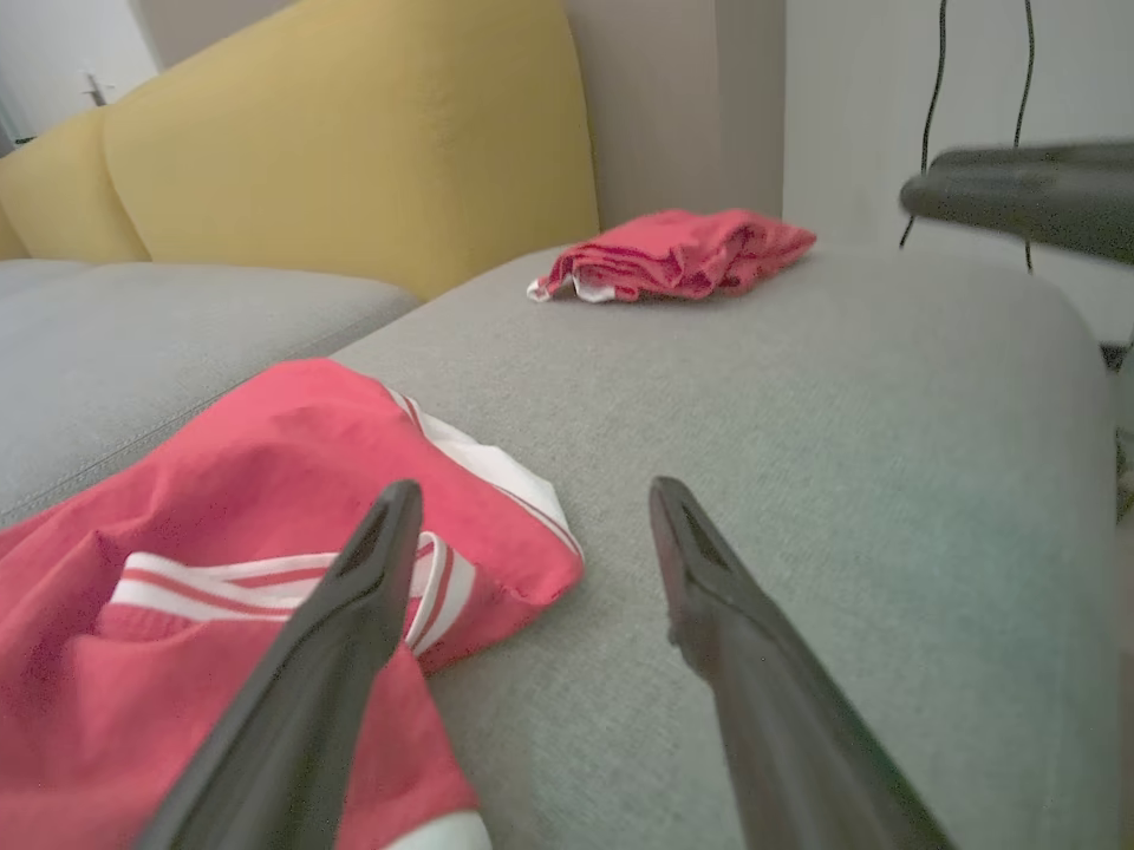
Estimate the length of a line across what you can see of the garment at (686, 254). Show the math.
Actual span ≈ 19.0 cm
Endpoints: (558, 258), (806, 251)
Span in the image = √((806 - 558)² + (258 - 251)²) = 248 px
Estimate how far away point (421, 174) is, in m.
0.681
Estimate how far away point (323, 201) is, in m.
0.812
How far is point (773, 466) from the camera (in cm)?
24.9
